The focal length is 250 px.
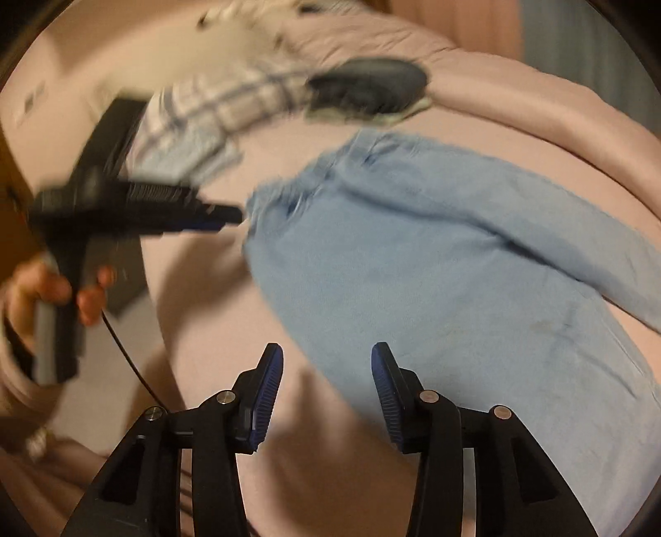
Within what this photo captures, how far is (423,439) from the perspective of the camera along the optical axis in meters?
0.061

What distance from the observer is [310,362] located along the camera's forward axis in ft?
0.482

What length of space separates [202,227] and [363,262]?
0.119 m

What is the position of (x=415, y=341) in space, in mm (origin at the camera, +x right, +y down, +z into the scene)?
(51, 36, 136)

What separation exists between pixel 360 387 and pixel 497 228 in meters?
0.147

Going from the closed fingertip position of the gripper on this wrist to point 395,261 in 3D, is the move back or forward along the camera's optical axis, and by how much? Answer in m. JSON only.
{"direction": "forward", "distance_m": 0.040}

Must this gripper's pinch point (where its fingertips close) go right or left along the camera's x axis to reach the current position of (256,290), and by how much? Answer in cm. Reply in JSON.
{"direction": "left", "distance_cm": 5.4}

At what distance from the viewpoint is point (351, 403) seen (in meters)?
0.126

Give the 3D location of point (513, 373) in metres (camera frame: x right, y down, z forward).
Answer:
(0.105, 0.053, 0.105)

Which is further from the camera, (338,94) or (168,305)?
(338,94)

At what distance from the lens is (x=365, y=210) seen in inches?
7.97

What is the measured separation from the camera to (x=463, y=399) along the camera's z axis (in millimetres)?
108

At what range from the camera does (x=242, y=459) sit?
0.114 m

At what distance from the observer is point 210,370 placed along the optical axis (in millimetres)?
157

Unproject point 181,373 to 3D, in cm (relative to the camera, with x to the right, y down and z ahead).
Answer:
(-10.9, 7.1, 15.8)

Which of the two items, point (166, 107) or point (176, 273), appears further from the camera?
point (166, 107)

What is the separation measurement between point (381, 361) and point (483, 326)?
7.7 centimetres

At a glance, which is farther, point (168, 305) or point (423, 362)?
point (168, 305)

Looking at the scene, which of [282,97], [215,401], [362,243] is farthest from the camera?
[282,97]

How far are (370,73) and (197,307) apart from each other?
0.415 meters

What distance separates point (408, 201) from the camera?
188mm

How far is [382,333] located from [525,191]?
183mm

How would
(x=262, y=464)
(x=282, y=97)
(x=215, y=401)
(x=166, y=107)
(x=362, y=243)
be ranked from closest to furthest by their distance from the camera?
(x=215, y=401)
(x=262, y=464)
(x=362, y=243)
(x=166, y=107)
(x=282, y=97)

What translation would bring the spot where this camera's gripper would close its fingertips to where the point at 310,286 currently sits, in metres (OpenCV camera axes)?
(-0.012, -0.031, 0.047)

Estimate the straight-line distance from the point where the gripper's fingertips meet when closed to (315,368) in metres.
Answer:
0.024

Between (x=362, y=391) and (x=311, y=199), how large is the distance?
0.555 feet

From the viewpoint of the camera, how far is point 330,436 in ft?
0.389
